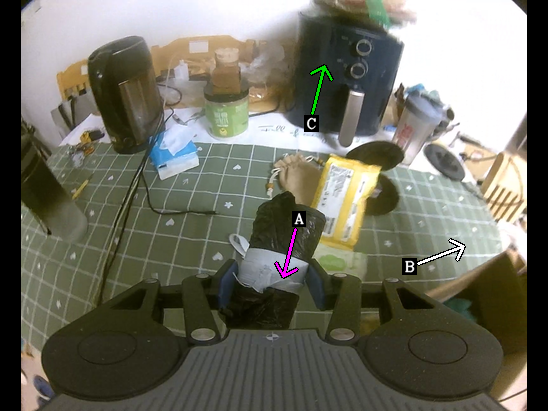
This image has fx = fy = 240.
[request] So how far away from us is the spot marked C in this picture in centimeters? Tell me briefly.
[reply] Looks like 40.7 centimetres.
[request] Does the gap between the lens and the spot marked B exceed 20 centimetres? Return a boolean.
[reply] True
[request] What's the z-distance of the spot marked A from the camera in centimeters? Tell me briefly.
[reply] Roughly 13.2 centimetres.
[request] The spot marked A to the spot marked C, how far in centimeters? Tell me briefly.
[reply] Somewhere around 44.4 centimetres.
